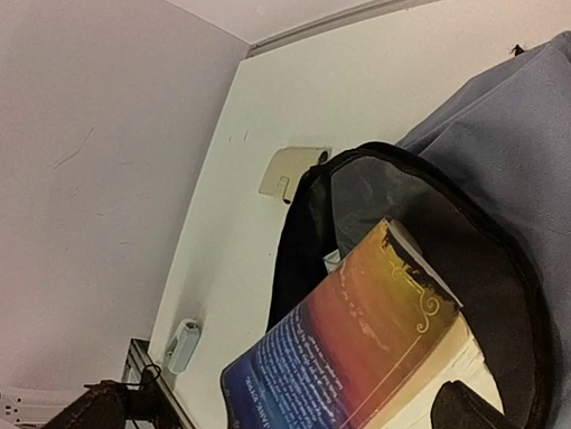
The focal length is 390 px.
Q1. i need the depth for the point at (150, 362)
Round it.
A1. Approx. 77 centimeters

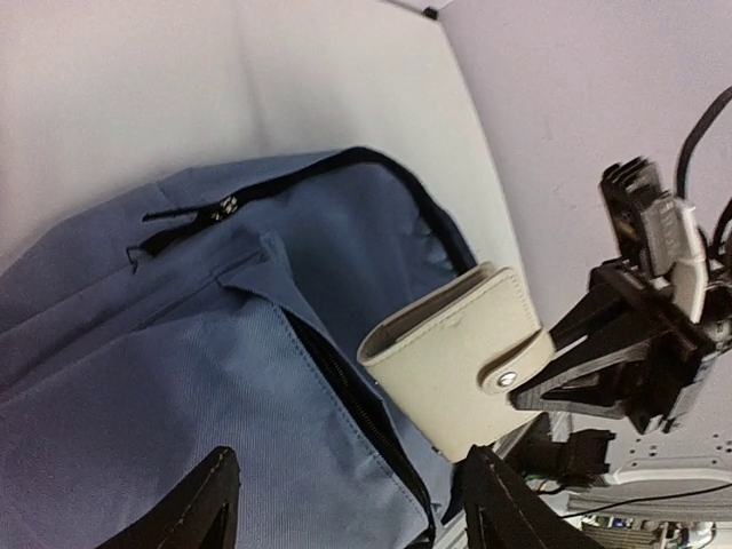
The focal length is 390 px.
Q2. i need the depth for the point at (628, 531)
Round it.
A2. Approx. 193 centimeters

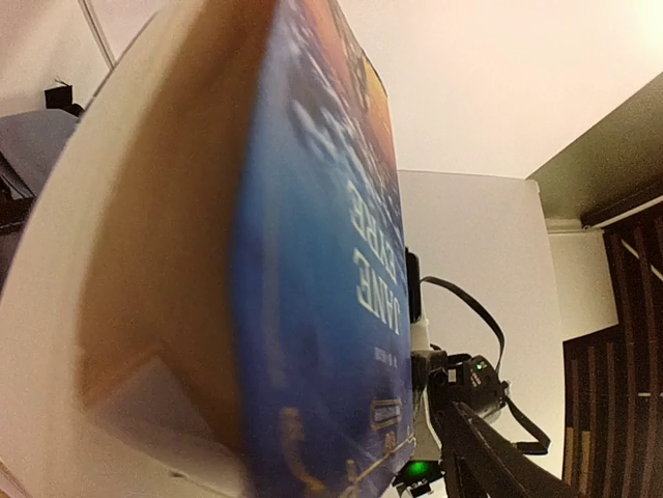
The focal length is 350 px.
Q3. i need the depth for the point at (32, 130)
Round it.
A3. Approx. 16 centimeters

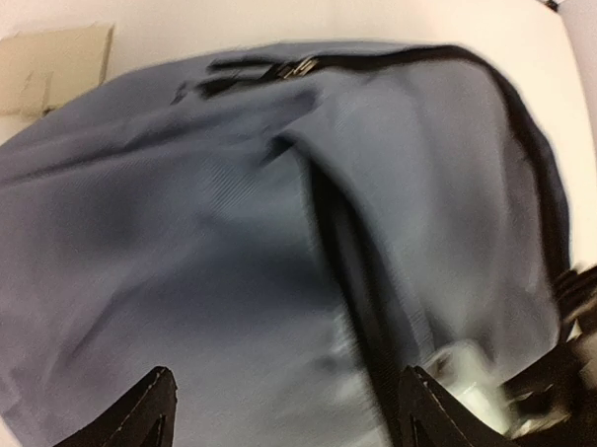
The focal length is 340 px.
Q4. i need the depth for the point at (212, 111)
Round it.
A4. Approx. 20 centimeters

